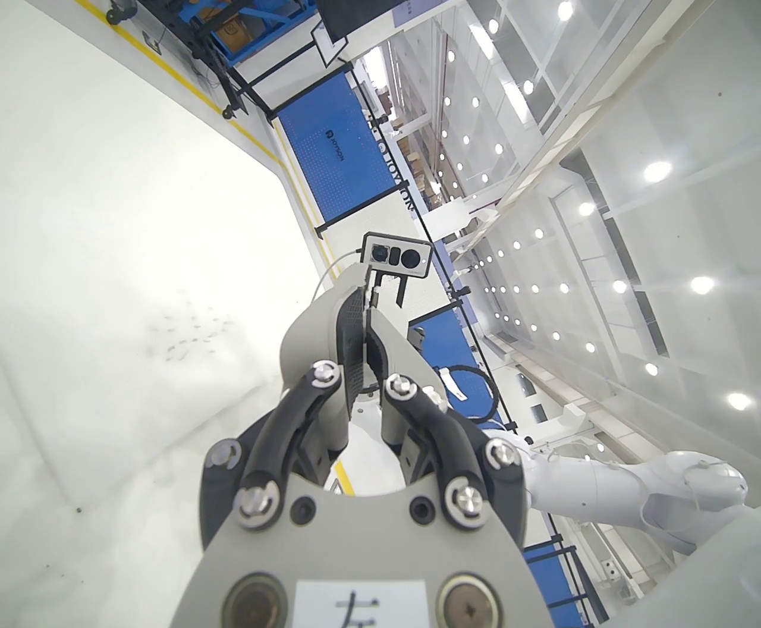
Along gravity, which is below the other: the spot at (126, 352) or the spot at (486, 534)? The spot at (126, 352).
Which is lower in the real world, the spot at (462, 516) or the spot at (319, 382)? The spot at (319, 382).
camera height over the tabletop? Around 23.4 centimetres.
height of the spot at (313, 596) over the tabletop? Around 19.8 centimetres.
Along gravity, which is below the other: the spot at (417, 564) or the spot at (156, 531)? The spot at (156, 531).
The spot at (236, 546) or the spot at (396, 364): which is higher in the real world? The spot at (396, 364).
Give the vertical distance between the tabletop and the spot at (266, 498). Around 18.8 centimetres.
